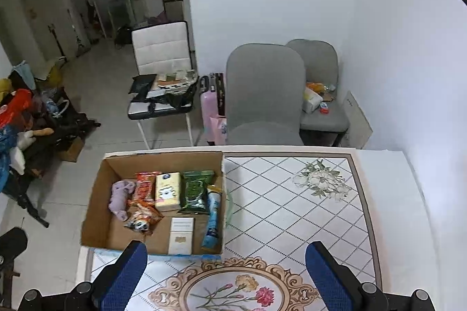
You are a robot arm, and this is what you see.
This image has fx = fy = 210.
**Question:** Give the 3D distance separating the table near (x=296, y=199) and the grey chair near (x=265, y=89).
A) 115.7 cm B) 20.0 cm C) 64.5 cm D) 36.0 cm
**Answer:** C

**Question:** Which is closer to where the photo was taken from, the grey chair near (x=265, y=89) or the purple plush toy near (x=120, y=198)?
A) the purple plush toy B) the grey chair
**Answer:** A

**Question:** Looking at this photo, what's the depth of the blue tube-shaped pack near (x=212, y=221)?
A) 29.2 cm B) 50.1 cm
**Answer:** B

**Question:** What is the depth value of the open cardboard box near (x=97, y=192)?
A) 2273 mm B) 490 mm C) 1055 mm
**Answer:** B

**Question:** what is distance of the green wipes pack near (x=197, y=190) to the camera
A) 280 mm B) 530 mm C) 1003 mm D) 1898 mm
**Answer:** B

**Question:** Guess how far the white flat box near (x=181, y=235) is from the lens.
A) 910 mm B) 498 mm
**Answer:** B

